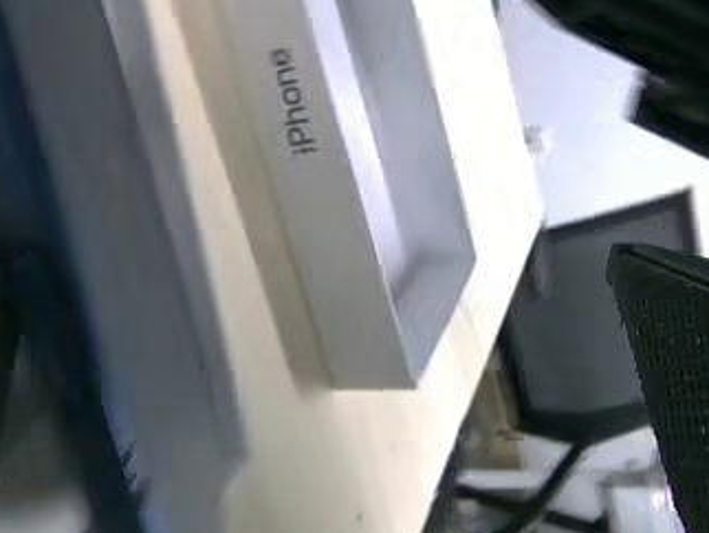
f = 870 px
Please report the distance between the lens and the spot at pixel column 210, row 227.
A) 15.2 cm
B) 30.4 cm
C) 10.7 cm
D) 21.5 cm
D
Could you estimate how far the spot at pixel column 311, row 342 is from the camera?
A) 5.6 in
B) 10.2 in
B
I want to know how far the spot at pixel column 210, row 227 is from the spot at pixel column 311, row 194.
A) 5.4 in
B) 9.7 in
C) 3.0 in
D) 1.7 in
D
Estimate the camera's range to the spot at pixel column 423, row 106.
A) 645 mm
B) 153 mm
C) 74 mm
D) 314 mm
D
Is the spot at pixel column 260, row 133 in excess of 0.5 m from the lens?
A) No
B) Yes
A
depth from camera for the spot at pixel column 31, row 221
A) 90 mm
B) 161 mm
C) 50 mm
A
